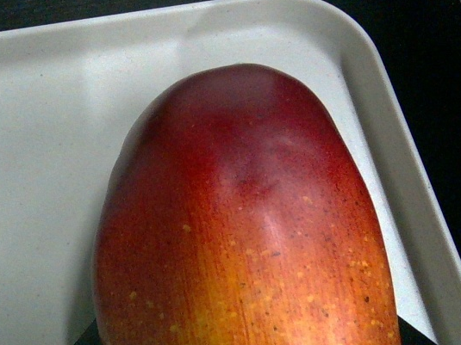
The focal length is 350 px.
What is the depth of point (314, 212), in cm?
6.0
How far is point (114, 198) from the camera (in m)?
0.070
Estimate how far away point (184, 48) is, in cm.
12.6
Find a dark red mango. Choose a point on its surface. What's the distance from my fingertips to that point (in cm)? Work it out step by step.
Where the fingertips would meet: pixel (235, 287), depth ≈ 10.0 cm
Dark red mango: pixel (244, 286), depth ≈ 5.6 cm
Forward = object depth - fingertip depth = 5.6 - 10.0 = -4.4 cm
Right of the fingertips ≈ -0.2 cm
Down from the fingertips ≈ -1.0 cm
Straight-line distance = sqrt(forward^2 + right^2 + down^2) = sqrt((-4.4)^2 + (-0.2)^2 + (-1.0)^2) = 4.5 cm
